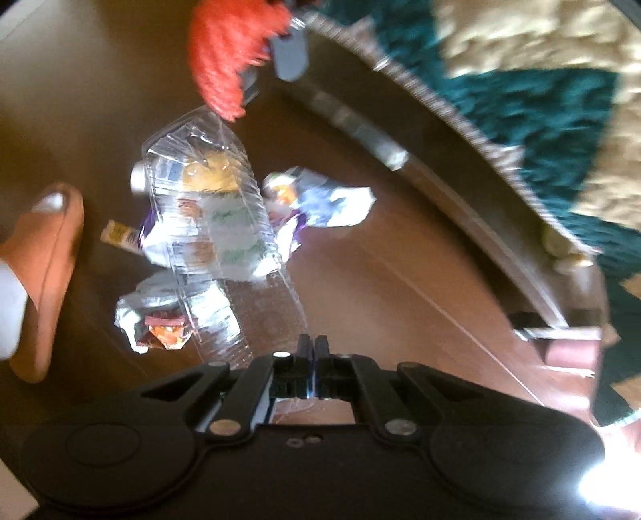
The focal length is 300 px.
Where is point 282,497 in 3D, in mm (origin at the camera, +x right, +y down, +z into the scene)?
(-6, 37, 38)

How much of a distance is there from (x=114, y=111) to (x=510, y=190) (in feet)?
1.880

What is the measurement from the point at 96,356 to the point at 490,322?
0.549 m

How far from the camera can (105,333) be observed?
290mm

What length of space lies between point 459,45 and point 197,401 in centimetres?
21.6

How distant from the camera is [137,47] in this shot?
358mm

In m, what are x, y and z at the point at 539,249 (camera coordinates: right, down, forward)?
(0.282, -0.030, 0.299)

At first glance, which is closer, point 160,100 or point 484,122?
point 484,122

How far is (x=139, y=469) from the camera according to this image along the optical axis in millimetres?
38

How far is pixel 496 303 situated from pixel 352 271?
24.5 centimetres

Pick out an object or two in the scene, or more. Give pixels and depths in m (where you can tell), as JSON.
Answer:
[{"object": "orange slipper", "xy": [44, 280]}, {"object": "crushed clear plastic bottle", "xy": [216, 224]}, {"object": "small pale tube", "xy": [116, 232], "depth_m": 0.307}]

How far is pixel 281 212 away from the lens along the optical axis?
0.319 meters

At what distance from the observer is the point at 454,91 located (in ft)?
0.538

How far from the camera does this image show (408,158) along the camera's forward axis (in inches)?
11.06

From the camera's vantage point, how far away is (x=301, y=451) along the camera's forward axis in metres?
0.050

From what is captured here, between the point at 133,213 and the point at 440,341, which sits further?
the point at 440,341

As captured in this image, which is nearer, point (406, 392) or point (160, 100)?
point (406, 392)

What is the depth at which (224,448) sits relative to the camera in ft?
0.162
